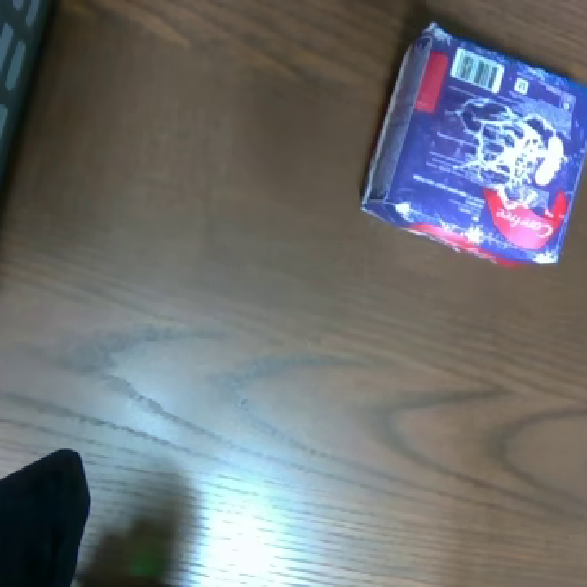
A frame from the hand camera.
which way to slide the white barcode label so it lines up with the gripper, left or right in the photo?
Options: right | left
Answer: left
Suppose the gripper extends 40 cm forward. Do the fingertips end up short of the point level with the white barcode label?
Options: Yes | No
Answer: No
From the purple packet, is the gripper toward the left or right edge of the image?
Options: right | left
Answer: left
